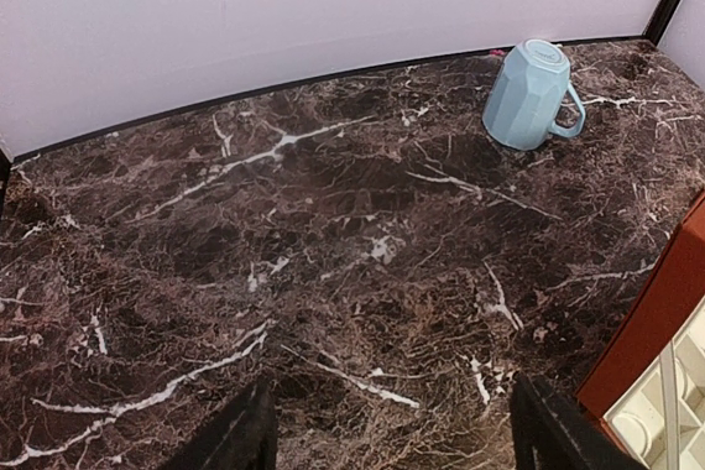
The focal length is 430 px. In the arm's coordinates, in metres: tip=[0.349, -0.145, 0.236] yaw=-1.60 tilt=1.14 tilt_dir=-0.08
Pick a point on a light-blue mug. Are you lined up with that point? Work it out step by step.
Light-blue mug: pixel (532, 85)
Where the gripper would land if lowered straight down: (356, 456)
Offset right in the image ≈ 0.163 m
Offset up in the image ≈ 0.322 m
Image right, in the arm's axes = (cos(yaw), sin(yaw)) = (cos(-1.60), sin(-1.60)) = (-0.029, -1.000)
Image up, in the arm's axes = (-sin(yaw), cos(yaw)) = (1.000, -0.029)
Move = offset right × image right + offset up × image up = 0.163 × (-0.029, -1.000) + 0.322 × (1.000, -0.029) = (0.317, -0.172) m
Target = tip + move = (0.349, -0.145) + (0.317, -0.172) = (0.666, -0.317) m
Distance to move = √(0.317² + (-0.172)²) = 0.361 m
Lined up (within 0.02 m)? 0.361 ≥ 0.02, so no
